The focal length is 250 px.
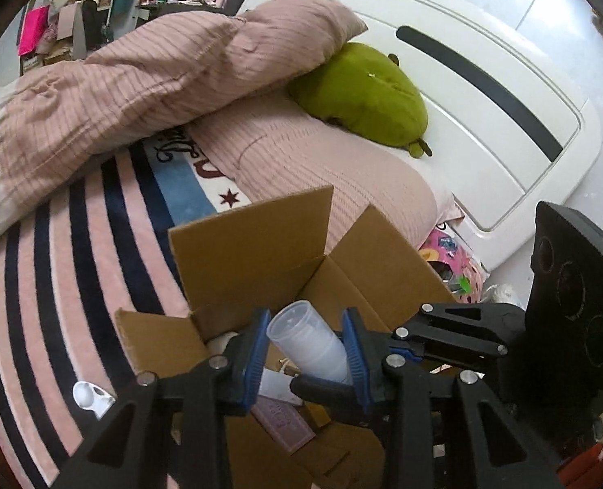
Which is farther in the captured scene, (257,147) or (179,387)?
(257,147)

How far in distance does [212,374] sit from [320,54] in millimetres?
519

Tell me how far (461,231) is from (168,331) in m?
0.622

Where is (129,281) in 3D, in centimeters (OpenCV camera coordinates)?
(-20.4, 4.3, 24.4)

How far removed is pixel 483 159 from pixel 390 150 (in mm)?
236

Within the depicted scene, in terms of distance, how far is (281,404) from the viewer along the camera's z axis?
0.660 feet

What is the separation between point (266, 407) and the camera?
0.193 metres

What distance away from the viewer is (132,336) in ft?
0.304

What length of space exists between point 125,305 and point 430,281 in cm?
30.4

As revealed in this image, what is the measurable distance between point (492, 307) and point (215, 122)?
480mm

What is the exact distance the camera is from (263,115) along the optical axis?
1.438 ft

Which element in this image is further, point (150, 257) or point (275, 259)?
point (150, 257)

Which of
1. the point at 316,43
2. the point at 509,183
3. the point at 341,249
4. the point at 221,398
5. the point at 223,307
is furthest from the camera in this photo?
the point at 509,183

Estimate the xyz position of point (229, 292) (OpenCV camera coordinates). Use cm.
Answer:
(-5.3, 3.6, 17.7)

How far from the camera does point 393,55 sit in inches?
19.46

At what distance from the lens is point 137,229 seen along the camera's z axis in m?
0.287

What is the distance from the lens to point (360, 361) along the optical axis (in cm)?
7.8

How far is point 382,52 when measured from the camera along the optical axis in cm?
51.3

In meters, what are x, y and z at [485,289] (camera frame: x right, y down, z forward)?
(0.506, 0.121, 0.545)

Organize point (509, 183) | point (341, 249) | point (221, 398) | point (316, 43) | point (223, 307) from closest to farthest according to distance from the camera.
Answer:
point (221, 398) → point (223, 307) → point (341, 249) → point (316, 43) → point (509, 183)

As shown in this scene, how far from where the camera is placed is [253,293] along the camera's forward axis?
204mm

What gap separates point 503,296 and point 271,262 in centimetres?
62.7

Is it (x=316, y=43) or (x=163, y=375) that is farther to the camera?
(x=316, y=43)
